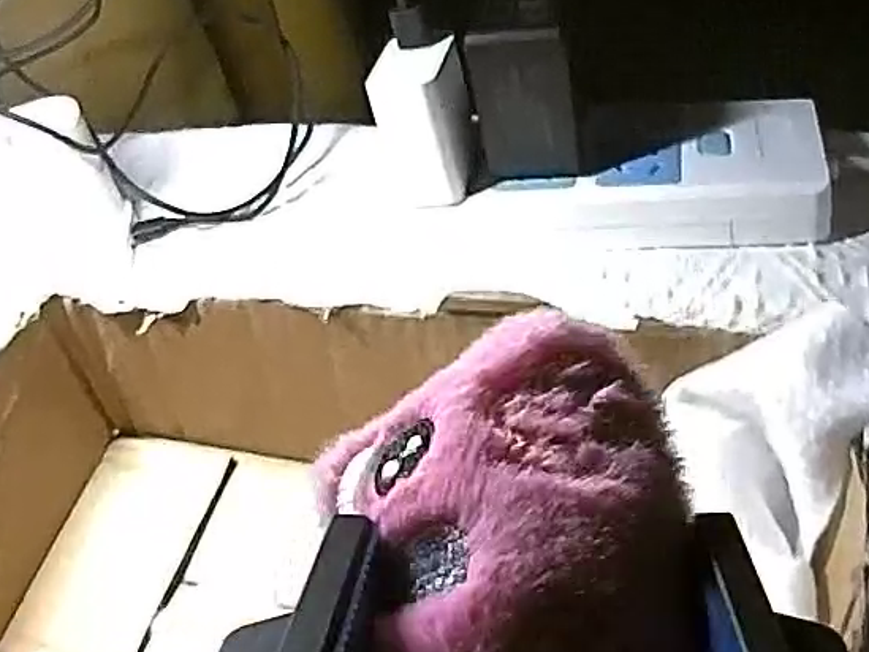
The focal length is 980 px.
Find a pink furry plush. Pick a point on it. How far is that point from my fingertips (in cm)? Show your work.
Where the fingertips would meet: at (538, 549), depth ≈ 12.9 cm
Pink furry plush: at (521, 494), depth ≈ 11.0 cm
Forward = object depth - fingertip depth = 11.0 - 12.9 = -1.9 cm
Right of the fingertips ≈ -0.2 cm
Down from the fingertips ≈ -1.2 cm
Total distance = √(forward² + right² + down²) = √((-1.9)² + (-0.2)² + (-1.2)²) = 2.3 cm
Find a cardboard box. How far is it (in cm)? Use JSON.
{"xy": [116, 480], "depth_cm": 32.4}
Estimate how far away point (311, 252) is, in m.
0.424
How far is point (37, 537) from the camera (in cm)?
29.9
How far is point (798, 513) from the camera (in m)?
0.228
